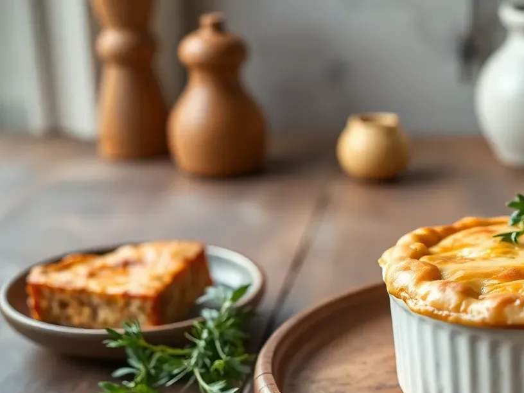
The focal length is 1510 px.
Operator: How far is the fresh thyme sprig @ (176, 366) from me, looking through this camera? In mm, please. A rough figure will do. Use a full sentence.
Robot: The distance between the lens and the fresh thyme sprig @ (176, 366) is 684 millimeters.
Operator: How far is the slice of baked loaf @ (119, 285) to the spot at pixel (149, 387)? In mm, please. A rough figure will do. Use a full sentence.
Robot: Measured in 3D, the distance from the slice of baked loaf @ (119, 285) to the spot at pixel (149, 387) is 76 millimeters.
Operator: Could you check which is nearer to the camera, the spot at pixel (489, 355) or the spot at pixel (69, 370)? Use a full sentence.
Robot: Of the spot at pixel (489, 355) and the spot at pixel (69, 370), the lower depth value goes to the spot at pixel (489, 355).
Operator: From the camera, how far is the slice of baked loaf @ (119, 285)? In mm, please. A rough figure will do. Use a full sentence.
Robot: Along the camera's viewing axis, the slice of baked loaf @ (119, 285) is 727 millimeters out.
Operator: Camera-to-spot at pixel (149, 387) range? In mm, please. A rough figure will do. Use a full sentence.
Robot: The distance between the lens and the spot at pixel (149, 387) is 671 millimeters.
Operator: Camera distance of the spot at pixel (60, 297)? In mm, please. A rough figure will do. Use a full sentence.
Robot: Measured from the camera, the spot at pixel (60, 297) is 724 millimeters away.
